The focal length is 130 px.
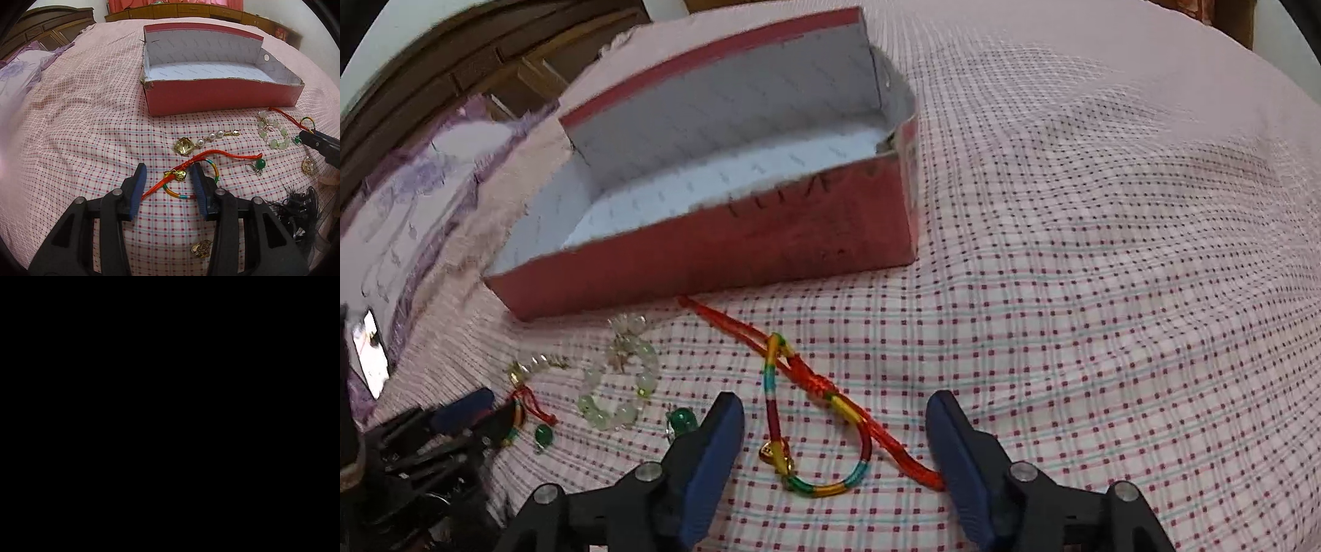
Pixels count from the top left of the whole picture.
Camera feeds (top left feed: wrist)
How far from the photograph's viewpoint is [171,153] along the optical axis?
116 mm

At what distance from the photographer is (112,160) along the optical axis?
10.8cm

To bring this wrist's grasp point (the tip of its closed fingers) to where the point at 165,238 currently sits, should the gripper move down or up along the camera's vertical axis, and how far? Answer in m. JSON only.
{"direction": "down", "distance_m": 0.038}

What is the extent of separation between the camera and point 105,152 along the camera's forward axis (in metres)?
0.11

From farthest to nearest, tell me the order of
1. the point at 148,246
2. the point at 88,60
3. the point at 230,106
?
the point at 88,60, the point at 230,106, the point at 148,246

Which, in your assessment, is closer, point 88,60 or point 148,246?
point 148,246

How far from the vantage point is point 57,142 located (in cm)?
11.8

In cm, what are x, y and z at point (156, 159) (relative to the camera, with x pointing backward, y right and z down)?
(-11.3, -1.0, 2.1)

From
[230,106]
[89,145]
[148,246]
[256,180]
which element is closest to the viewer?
[148,246]

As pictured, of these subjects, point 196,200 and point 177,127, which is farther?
point 177,127

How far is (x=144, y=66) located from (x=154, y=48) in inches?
4.35

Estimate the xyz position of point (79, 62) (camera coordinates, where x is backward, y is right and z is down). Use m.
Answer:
(-0.307, -0.291, -0.240)

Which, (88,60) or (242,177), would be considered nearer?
(242,177)

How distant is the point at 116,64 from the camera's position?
0.24 meters

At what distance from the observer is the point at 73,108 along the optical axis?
174 mm

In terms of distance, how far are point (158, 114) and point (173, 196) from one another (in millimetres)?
87

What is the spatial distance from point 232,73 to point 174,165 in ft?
0.68

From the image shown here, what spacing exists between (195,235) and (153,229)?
1.20 inches

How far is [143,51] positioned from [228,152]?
0.18 meters

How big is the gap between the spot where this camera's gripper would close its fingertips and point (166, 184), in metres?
0.03

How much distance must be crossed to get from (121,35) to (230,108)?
2.259 feet

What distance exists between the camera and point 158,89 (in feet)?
0.39

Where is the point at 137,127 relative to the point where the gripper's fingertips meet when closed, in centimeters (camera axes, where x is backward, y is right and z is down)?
(-0.2, -3.1, -4.3)

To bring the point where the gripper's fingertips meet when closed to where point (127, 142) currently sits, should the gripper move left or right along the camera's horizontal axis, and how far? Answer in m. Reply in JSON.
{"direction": "left", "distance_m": 0.039}

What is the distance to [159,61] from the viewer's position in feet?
0.79

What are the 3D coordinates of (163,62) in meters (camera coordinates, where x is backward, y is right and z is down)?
(-0.242, -0.010, -0.153)

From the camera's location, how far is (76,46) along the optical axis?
16.34 inches
